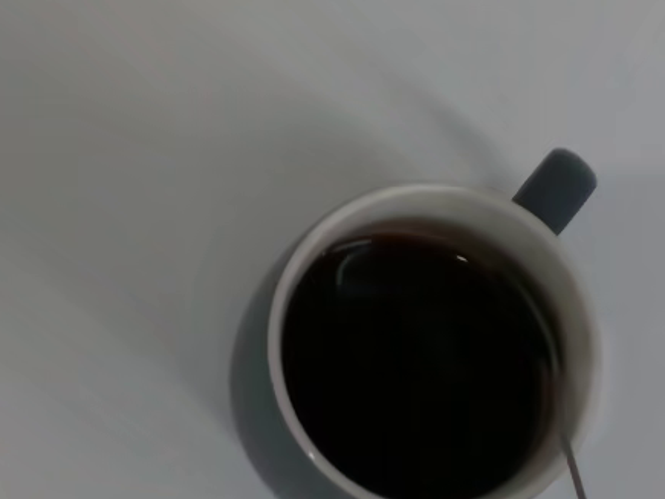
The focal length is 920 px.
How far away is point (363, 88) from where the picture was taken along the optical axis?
31.7cm

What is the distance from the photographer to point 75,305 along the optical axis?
0.936 feet

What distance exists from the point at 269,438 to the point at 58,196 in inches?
3.92

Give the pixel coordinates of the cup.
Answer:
[278, 354]

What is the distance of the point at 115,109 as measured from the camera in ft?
1.00

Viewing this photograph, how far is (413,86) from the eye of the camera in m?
0.32

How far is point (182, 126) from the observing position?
306mm

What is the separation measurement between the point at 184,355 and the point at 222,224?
4.4cm

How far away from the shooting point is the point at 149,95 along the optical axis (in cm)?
30.7

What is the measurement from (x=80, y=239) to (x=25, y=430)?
0.194ft

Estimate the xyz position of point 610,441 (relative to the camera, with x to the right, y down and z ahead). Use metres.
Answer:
(0.090, 0.062, 0.295)

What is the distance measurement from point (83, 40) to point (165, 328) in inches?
3.91

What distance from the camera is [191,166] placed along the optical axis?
0.30m

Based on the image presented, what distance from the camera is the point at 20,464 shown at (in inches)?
10.67

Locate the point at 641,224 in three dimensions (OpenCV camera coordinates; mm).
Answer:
(107, -9, 317)
